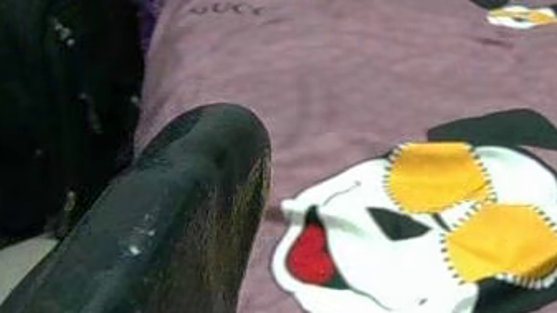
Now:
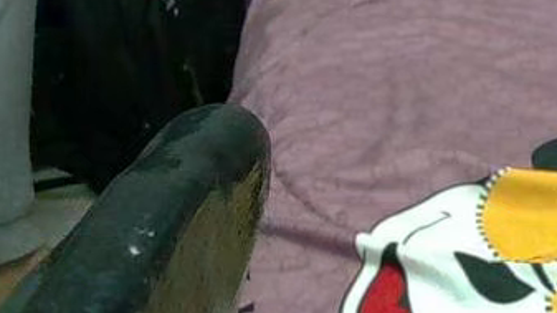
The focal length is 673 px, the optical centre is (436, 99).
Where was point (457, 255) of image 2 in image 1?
[368, 210]
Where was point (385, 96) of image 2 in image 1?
[296, 96]
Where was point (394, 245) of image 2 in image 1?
[315, 207]
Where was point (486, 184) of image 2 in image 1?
[390, 157]
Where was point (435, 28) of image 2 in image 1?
[336, 41]
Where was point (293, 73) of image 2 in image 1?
[208, 81]
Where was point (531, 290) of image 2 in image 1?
[428, 229]
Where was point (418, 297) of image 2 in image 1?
[337, 244]
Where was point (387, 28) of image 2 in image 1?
[292, 42]
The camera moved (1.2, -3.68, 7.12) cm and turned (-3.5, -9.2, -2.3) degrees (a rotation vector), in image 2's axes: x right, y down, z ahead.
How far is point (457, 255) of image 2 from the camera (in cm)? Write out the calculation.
In image 1: (368, 210)
Lens distortion: small
Without the rotation = (368, 210) rotated by (3.5, 9.2, 2.3) degrees = (473, 167)
Shift in y = 167 - 255 = -88 px
Pixels from centre = 167 - 99 = 68 px
Depth = (focal length * move down - pixels from centre * move ahead) / shift = (673 * (-3.68) - 68 * 7.12) / (-88) = (-2476.64 - 484.16) / (-88) = -2960.8 / (-88) = 33.6 cm
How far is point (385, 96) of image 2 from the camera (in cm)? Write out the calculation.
In image 1: (296, 96)
Lens distortion: small
Without the rotation = (296, 96) rotated by (3.5, 9.2, 2.3) degrees = (407, 52)
Shift in y = 52 - 96 = -44 px
Pixels from centre = 52 - 99 = -47 px
Depth = (focal length * move down - pixels from centre * move ahead) / shift = (673 * (-3.68) - (-47) * 7.12) / (-44) = (-2476.64 - (-334.64)) / (-44) = -2142 / (-44) = 48.7 cm
